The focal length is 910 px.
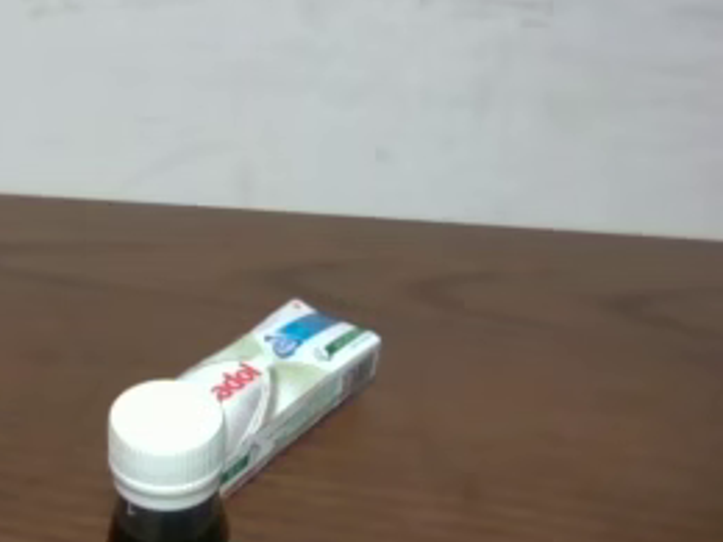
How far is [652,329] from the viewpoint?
527 mm

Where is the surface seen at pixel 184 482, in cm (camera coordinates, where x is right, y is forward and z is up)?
(-4.5, 22.1, -5.3)

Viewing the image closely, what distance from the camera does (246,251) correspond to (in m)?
0.564

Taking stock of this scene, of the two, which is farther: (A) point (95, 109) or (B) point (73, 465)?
(A) point (95, 109)

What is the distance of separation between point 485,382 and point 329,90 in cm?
22.9

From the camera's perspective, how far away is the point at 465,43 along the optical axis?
0.580 meters

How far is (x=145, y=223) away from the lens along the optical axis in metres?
0.585

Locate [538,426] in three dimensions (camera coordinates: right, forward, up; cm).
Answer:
(7.9, 43.0, -7.2)

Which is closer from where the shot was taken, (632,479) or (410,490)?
(410,490)

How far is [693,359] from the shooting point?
50.0 cm

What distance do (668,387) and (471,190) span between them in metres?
0.202

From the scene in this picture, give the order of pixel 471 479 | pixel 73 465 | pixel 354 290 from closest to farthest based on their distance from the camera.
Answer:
pixel 73 465
pixel 471 479
pixel 354 290

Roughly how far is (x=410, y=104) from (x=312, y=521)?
319 millimetres

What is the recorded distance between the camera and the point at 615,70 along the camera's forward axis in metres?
0.591

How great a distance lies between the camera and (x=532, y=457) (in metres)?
0.409

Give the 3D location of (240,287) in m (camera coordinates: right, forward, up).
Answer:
(-0.071, 0.522, -0.010)

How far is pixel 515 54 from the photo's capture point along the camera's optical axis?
58.4 centimetres

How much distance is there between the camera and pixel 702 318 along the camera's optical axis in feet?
1.781

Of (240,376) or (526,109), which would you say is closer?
(240,376)

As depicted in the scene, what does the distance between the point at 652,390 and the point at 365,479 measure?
168mm

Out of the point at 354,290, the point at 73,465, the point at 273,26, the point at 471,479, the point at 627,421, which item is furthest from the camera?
the point at 273,26

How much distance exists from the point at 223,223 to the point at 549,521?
0.307 m

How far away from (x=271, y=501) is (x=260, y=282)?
0.190 metres
